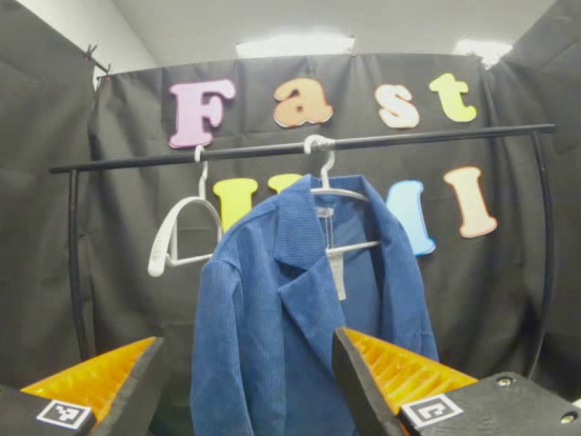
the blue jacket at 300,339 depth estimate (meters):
0.42
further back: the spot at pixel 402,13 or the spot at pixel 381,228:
spot at pixel 402,13
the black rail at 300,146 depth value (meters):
0.52
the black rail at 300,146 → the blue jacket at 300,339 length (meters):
0.33
